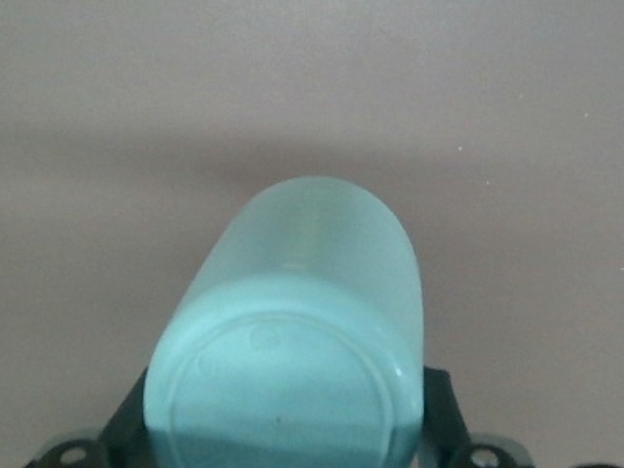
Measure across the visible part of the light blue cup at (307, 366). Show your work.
True span: about 5.6 cm
Edges: (182, 298), (420, 428)
Span in the image = sqrt((420 - 182)^2 + (428 - 298)^2) = 271 px
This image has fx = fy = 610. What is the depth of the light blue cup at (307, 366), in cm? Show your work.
Depth = focal length * true span / span in the image = 610 * 5.6 / 271 = 12.6 cm
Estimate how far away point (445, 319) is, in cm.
44.8
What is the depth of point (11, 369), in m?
0.447
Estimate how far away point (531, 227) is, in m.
0.436
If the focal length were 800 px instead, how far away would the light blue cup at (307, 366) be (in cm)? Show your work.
Depth = focal length * true span / span in the image = 800 * 5.6 / 271 = 16.5 cm
